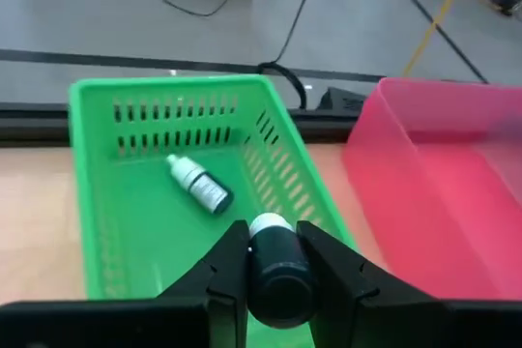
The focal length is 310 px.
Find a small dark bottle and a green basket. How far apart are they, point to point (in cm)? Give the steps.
Small dark bottle: pixel (275, 275), depth ≈ 7.2 cm
Green basket: pixel (172, 184), depth ≈ 20.2 cm
Offset across the image ≈ 5.6 cm
Depth offset = 20.2 - 7.2 = 13.0 cm
Straight-line distance = sqrt(offset across the image^2 + depth offset^2) = sqrt(5.6^2 + 13.0^2) = 14.2 cm
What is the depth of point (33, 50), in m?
1.38
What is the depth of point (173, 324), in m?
0.04
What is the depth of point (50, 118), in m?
0.19
